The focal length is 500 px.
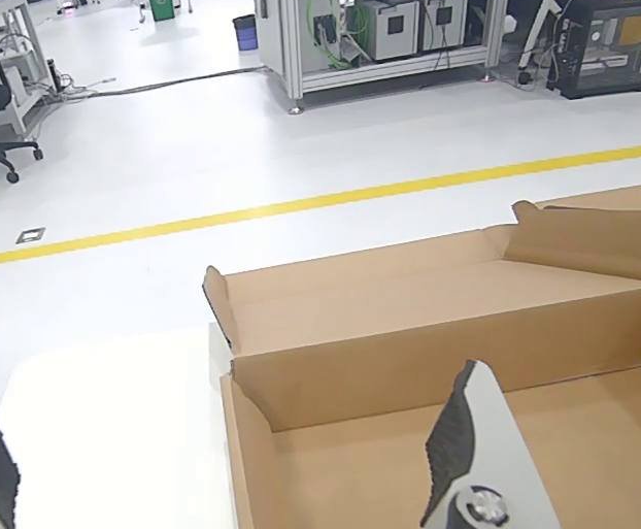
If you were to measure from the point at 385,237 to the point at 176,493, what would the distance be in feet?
5.493

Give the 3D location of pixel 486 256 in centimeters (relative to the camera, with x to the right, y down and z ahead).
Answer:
(18.0, -0.7, 60.4)

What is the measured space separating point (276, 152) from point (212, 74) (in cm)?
161.7

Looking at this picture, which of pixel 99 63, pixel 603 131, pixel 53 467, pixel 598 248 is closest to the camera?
pixel 53 467

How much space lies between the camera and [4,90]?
8.553 ft

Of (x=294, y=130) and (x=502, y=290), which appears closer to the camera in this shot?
(x=502, y=290)

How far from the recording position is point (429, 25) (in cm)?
313.5

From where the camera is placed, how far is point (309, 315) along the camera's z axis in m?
0.418

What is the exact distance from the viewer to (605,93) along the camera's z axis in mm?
3045

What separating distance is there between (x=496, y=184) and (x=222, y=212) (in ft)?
3.668

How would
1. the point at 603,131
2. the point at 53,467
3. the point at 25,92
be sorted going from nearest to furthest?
the point at 53,467, the point at 603,131, the point at 25,92

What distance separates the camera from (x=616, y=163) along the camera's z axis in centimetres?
235.1

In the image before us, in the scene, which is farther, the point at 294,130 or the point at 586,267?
the point at 294,130

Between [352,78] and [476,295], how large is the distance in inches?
114.32

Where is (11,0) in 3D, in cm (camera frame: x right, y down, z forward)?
(-217.7, -193.3, 335.0)

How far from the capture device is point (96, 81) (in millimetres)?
3969

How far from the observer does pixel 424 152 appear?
2542 mm

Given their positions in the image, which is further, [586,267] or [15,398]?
[586,267]

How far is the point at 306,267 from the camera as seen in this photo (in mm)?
592

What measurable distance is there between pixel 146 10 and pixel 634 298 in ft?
21.457

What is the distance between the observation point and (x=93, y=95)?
3.774m

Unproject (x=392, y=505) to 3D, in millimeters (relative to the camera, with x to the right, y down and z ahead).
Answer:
(47, 152, 311)

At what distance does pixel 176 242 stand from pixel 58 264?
19.78 inches
